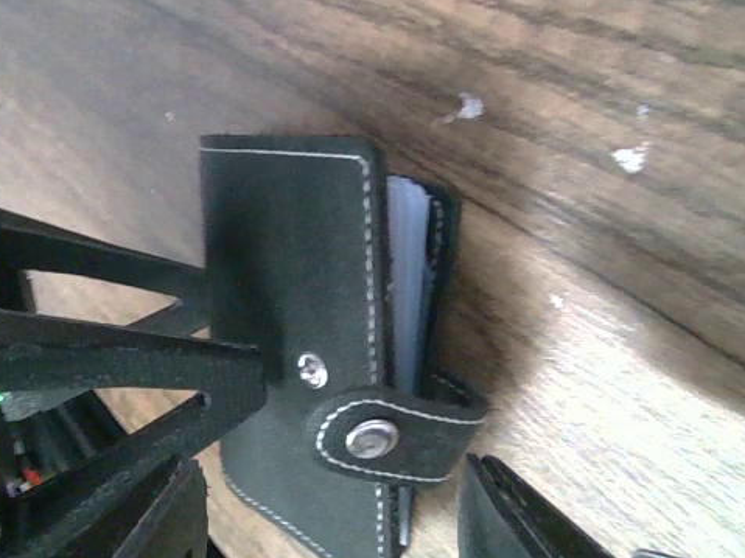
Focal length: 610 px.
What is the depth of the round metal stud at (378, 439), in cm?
12.0
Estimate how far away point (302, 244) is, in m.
0.130
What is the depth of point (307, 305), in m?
0.133
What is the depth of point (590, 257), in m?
0.114
